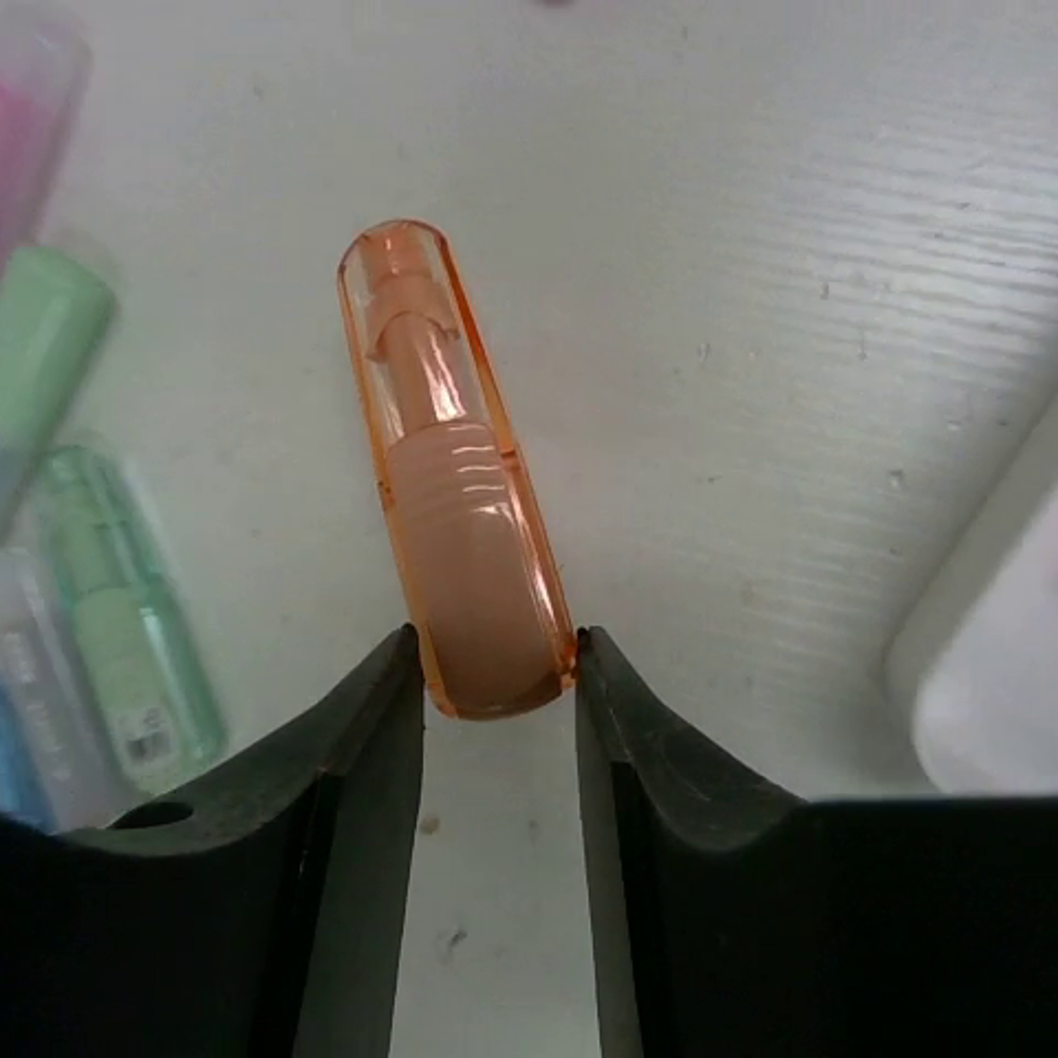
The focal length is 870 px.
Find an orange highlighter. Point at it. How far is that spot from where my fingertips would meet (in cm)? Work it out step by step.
Where the fingertips would meet: pixel (502, 648), depth ≈ 14.9 cm
Orange highlighter: pixel (477, 567), depth ≈ 13.9 cm
Ahead = object depth - fingertip depth = 13.9 - 14.9 = -1.0 cm
Right of the fingertips ≈ -0.4 cm
Down from the fingertips ≈ -1.4 cm
Straight-line distance = √(ahead² + right² + down²) = √((-1.0)² + (-0.4)² + (-1.4)²) = 1.8 cm
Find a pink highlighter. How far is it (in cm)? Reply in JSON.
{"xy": [23, 93], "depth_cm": 21.0}
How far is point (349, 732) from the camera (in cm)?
9.6
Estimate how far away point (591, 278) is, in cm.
18.1
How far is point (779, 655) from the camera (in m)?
0.177
